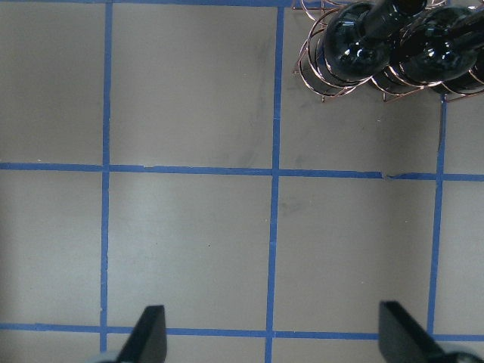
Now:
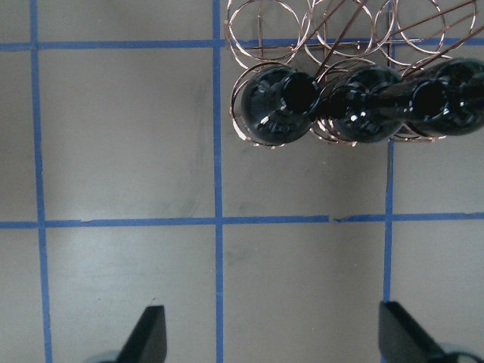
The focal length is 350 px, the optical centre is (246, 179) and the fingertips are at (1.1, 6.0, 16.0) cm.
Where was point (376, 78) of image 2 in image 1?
[453, 14]
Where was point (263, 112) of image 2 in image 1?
[347, 43]
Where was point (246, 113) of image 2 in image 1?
[330, 48]
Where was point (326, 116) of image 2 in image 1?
[396, 63]
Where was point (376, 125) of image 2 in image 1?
[454, 59]
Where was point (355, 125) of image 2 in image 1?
[431, 60]
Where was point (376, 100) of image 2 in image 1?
[458, 31]
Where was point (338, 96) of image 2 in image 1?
[416, 35]
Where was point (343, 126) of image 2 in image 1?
[420, 63]
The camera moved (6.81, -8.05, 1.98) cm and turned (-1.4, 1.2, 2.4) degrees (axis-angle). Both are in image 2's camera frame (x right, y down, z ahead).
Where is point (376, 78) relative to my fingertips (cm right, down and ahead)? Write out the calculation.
Match in image 1: (453, 14)
Lens distortion: small
Corrected for the turn = (453, 14) rotated by (1.4, -1.2, -2.4) degrees = (438, -3)
Parallax in y = -3 − 78 = -81 px
Pixels from centre = -3 − 179 = -182 px
Depth = (focal length × move down − pixels from centre × move ahead) / parallax = (350 × (-8.05) − (-182) × 1.98) / (-81) = (-2817.5 − (-360.36)) / (-81) = -2457.14 / (-81) = 30.3 cm
Right of the camera = (x − centre x) × depth / focal length = (376 − 246) × 30.3 / 350 = 11.3 cm
Down from the camera = (y − centre y) × depth / focal length = (78 − 179) × 30.3 / 350 = -8.7 cm
From the fingertips = (right, down, depth) − fingertips = (11.3, -8.7, 30.3) − (1.1, 6.0, 16.0) = (10.2, -14.7, 14.3) cm
Is that point where the fingertips would close? no
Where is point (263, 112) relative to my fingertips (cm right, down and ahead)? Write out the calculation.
Match in image 1: (347, 43)
Lens distortion: small
Corrected for the turn = (347, 43) rotated by (1.4, -1.2, -2.4) degrees = (334, 30)
Parallax in y = 30 − 112 = -82 px
Pixels from centre = 30 − 179 = -149 px
Depth = (focal length × move down − pixels from centre × move ahead) / parallax = (350 × (-8.05) − (-149) × 1.98) / (-82) = (-2817.5 − (-295.02)) / (-82) = -2522.48 / (-82) = 30.8 cm
Right of the camera = (x − centre x) × depth / focal length = (263 − 246) × 30.8 / 350 = 1.5 cm
Down from the camera = (y − centre y) × depth / focal length = (112 − 179) × 30.8 / 350 = -5.9 cm
From the fingertips = (right, down, depth) − fingertips = (1.5, -5.9, 30.8) − (1.1, 6.0, 16.0) = (0.4, -11.9, 14.8) cm
Is that point where the fingertips would close? no
